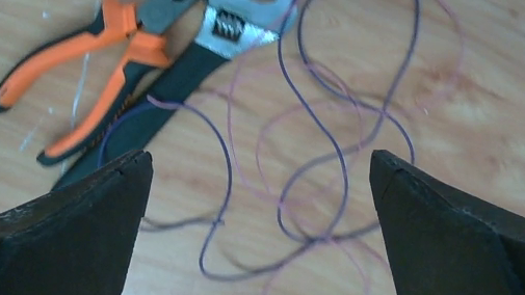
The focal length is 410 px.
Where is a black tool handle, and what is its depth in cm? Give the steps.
Pixel: (143, 118)
Edge pixels: (126, 111), (152, 136)
Size in pixels = √((152 - 126)² + (136 - 111)²) = 36 px
Physical size ≈ 2.0 cm
Distance from the camera = focal length · physical size / size in pixels = 410 · 2.0 / 36 = 22.8 cm
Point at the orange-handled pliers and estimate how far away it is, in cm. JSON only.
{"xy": [141, 24], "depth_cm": 21.2}
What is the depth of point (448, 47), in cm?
24.0
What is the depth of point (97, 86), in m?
0.229
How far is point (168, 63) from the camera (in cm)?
21.5
